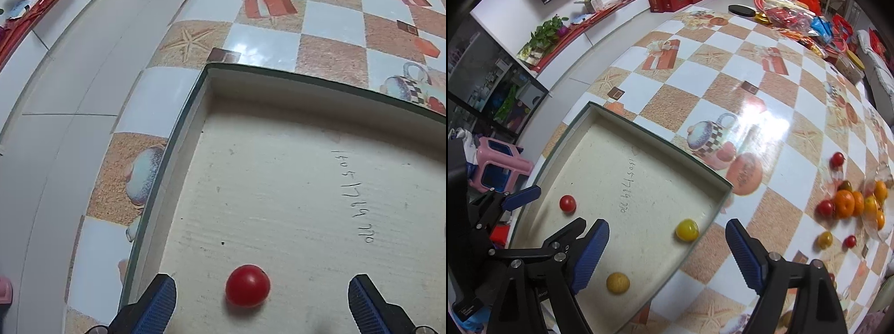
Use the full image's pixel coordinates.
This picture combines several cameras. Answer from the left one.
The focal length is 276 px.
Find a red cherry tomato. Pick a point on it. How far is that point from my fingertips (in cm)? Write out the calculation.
Where the fingertips would meet: at (261, 276), depth ≈ 13.1 cm
Red cherry tomato: at (248, 286), depth ≈ 13.5 cm
Ahead = object depth - fingertip depth = 13.5 - 13.1 = 0.4 cm
Right of the fingertips ≈ -0.6 cm
Down from the fingertips ≈ 0.7 cm
Total distance = √(ahead² + right² + down²) = √(0.4² + (-0.6)² + 0.7²) = 1.0 cm
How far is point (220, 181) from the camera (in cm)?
17.2
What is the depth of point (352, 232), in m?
0.161
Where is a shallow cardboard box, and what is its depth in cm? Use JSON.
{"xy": [348, 92], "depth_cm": 15.9}
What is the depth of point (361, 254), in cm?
15.7
